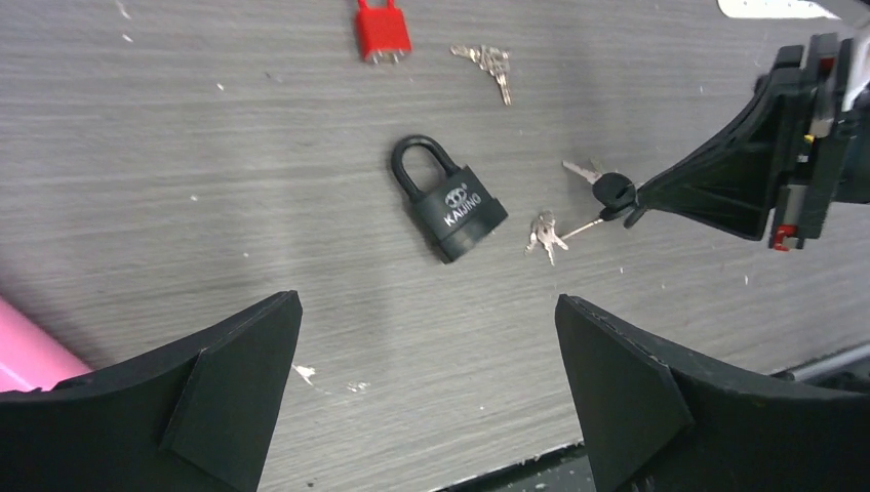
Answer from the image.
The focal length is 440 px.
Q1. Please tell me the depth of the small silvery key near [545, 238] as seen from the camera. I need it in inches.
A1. 13.9

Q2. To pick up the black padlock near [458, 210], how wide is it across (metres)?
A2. 0.051

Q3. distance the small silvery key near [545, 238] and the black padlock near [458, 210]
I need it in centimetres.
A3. 9.1

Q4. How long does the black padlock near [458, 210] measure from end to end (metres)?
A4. 0.089

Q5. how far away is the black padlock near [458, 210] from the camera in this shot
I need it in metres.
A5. 0.300

